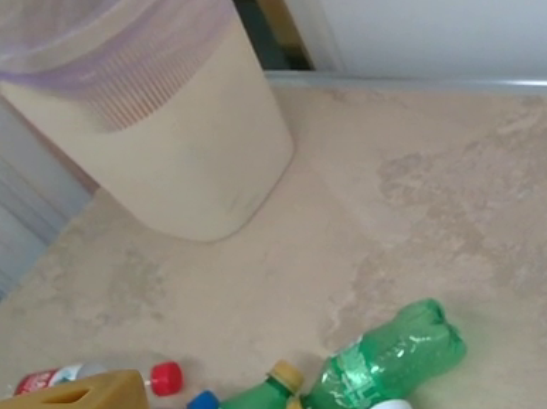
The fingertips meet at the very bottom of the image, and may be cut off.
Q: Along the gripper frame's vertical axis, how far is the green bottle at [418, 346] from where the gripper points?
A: Down 23.5 cm.
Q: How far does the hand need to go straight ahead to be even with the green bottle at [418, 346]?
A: 27.5 cm.
